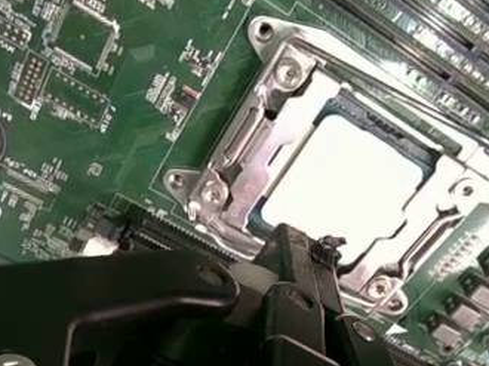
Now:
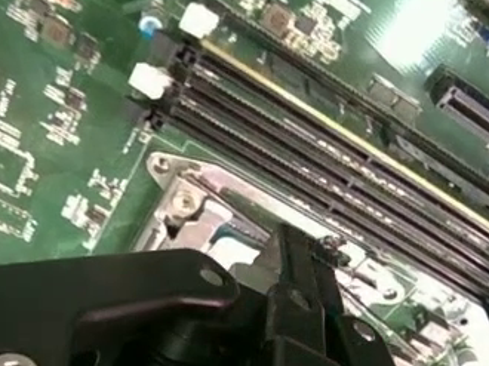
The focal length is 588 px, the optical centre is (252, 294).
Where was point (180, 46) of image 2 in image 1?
out of view
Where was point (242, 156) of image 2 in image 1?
[356, 16]
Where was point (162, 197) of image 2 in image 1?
[262, 71]
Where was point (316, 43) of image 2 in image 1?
out of view
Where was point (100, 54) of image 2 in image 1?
out of view
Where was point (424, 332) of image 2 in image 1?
out of view
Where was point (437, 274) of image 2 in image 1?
out of view
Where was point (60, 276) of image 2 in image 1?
on the gripper
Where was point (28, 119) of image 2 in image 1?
out of view
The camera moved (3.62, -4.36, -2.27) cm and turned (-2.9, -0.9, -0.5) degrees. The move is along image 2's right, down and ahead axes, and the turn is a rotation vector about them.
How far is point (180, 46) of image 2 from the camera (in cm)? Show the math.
In image 1: out of view, so can't triangulate
Depth by eye: about 15.1 cm
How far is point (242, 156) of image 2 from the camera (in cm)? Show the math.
In image 1: (356, 16)
Lens distortion: small
Corrected for the turn = (356, 16) rotated by (2.9, 0.9, 0.5) degrees = (371, -21)
Parallax in y = -21 - 156 = -177 px
Pixels from centre = -21 - 294 = -315 px
Depth = (focal length * move down - pixels from centre * move ahead) / parallax = (588 * (-4.36) - (-315) * (-2.27)) / (-177) = (-2563.68 - 715.05) / (-177) = -3278.73 / (-177) = 18.5 cm
